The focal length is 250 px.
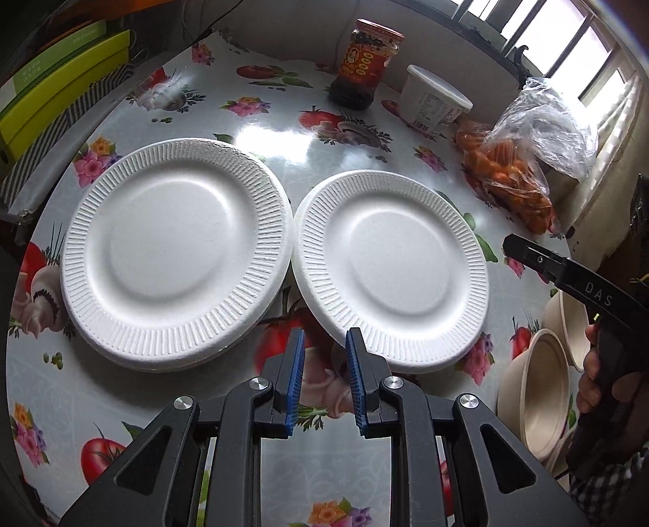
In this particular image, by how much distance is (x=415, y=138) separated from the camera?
31.4 centimetres

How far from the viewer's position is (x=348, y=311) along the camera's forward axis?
158mm

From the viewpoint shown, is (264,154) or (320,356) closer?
(320,356)

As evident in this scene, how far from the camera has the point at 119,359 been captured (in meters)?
0.10

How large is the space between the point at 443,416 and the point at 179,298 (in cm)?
15.0

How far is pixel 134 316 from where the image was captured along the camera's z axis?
0.399ft

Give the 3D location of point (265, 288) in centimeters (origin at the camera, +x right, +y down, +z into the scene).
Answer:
(-3.3, 0.9, 13.9)

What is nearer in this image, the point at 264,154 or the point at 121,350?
the point at 121,350

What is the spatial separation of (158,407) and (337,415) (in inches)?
4.34

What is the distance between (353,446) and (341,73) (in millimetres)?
399

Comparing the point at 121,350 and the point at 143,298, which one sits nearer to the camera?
the point at 121,350

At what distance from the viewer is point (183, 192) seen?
0.17 meters

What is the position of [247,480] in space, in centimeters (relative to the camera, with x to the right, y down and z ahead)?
(-1.8, 4.9, 4.1)

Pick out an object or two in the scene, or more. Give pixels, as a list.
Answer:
- side shelf (53, 161)

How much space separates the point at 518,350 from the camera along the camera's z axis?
0.664ft

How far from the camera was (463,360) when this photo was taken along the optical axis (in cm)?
17.7

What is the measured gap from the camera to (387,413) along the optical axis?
66 mm

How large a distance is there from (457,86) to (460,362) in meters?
0.57
